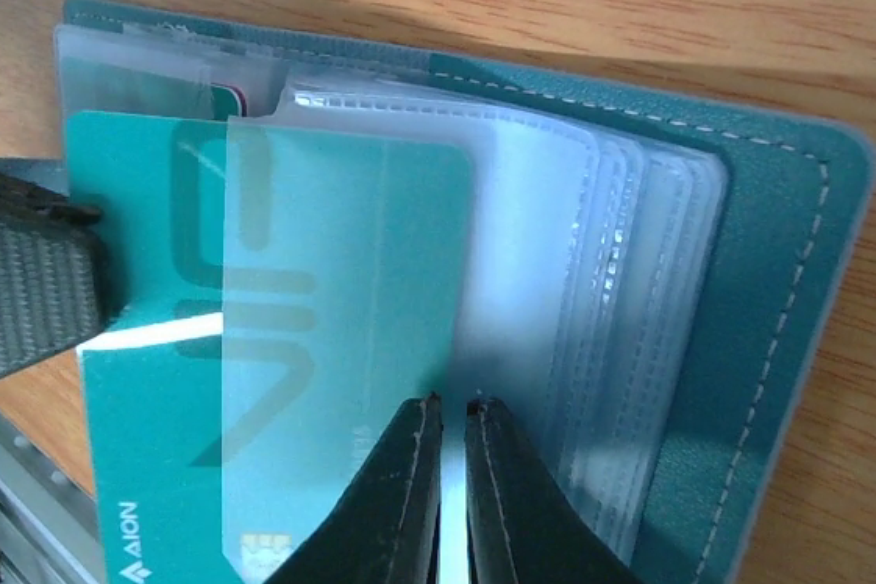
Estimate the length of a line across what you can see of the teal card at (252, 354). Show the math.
True size: about 5.4 cm
Endpoints: (79, 351), (446, 358)
Size in pixels = sqrt((446 - 79)^2 + (358 - 351)^2) = 367 px
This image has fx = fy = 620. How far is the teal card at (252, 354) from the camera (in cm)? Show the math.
Depth = focal length * true size / size in pixels = 620 * 5.4 / 367 = 9.1 cm
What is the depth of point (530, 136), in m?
0.079
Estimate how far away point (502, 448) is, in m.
0.074
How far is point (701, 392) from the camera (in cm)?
7.9
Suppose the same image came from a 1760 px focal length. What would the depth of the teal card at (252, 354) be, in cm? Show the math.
Depth = focal length * true size / size in pixels = 1760 * 5.4 / 367 = 25.9 cm
